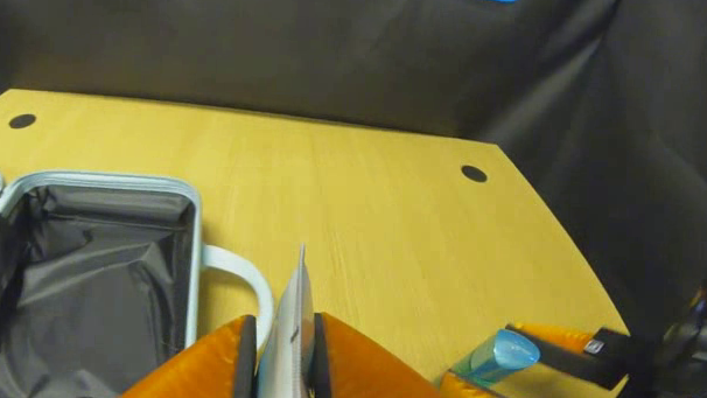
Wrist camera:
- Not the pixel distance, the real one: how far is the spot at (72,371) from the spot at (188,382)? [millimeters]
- Straight line: 267 mm.
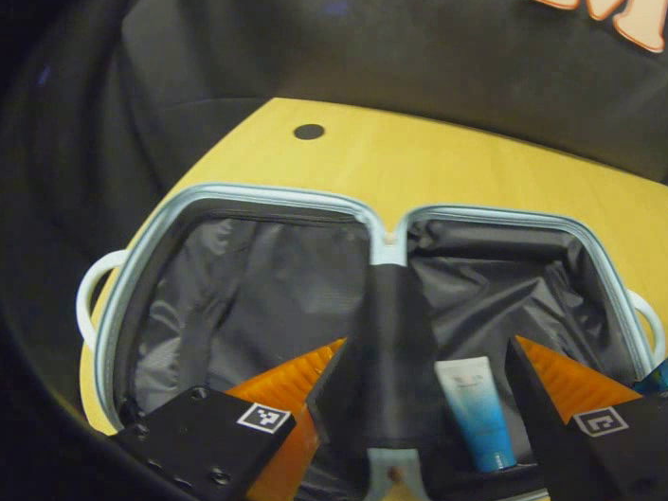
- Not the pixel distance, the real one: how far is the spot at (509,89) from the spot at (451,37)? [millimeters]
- Straight line: 160 mm.
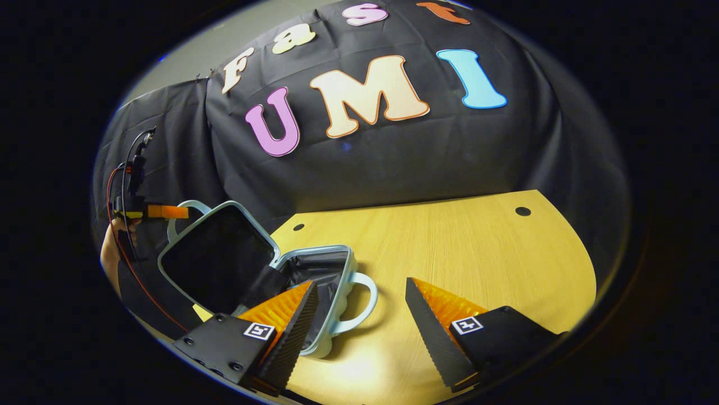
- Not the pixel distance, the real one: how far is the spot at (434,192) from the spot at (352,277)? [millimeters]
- Straight line: 476 mm.
